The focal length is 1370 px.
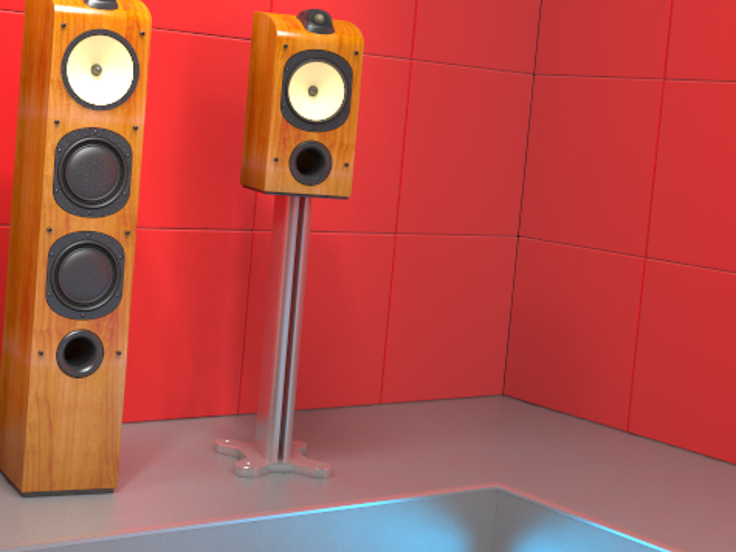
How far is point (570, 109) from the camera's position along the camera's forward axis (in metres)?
4.11

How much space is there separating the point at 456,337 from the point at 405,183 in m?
0.52

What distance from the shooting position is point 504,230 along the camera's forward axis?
4243 mm

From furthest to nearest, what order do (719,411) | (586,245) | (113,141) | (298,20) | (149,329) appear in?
(586,245), (719,411), (149,329), (298,20), (113,141)

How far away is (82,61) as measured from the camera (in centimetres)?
271

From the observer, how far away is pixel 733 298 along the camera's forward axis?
3.68 metres

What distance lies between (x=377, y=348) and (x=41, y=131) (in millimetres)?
1522

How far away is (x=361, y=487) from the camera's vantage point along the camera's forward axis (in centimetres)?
310

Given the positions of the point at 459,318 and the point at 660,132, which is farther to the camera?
the point at 459,318

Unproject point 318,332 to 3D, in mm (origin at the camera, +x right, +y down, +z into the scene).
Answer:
(-140, 157, 3840)

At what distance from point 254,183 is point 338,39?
376 millimetres

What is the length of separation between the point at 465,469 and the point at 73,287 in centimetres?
112

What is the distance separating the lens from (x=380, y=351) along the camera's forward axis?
3994 millimetres

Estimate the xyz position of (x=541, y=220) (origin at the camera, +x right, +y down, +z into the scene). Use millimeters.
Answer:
(526, -169, 4210)

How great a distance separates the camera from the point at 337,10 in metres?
3.72

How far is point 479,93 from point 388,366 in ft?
2.80

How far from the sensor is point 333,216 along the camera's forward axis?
3.82 m

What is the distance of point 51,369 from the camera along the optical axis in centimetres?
276

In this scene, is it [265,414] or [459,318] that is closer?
[265,414]

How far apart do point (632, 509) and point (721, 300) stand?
806mm

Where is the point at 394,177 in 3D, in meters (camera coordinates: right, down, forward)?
(0.07, -0.28, 3.93)

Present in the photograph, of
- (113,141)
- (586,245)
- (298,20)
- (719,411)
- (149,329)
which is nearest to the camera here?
(113,141)
